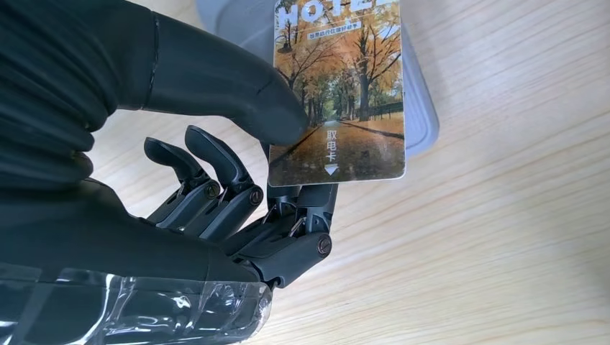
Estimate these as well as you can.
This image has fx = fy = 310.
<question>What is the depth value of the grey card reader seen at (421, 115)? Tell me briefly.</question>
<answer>Estimated at 17.0 cm.</answer>
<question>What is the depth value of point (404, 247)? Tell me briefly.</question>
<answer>Estimated at 21.0 cm.</answer>
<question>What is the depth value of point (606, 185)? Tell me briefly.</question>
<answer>Estimated at 17.4 cm.</answer>
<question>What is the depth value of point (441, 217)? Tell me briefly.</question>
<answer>Estimated at 19.7 cm.</answer>
